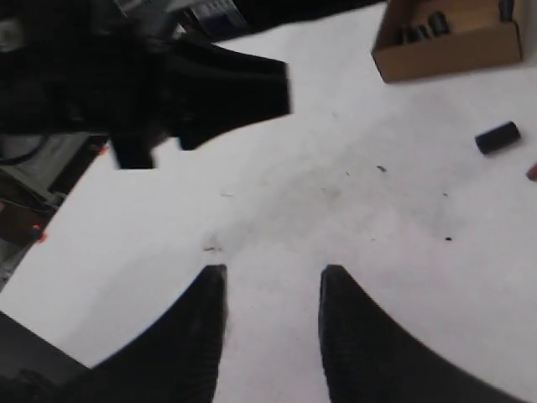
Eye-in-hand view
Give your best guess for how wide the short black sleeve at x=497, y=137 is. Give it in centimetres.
2.0 cm.
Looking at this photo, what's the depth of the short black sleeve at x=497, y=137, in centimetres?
38.6 cm.
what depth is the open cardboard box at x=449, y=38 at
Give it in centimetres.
45.0 cm.
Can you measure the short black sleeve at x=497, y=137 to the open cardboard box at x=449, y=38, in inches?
5.2 in.
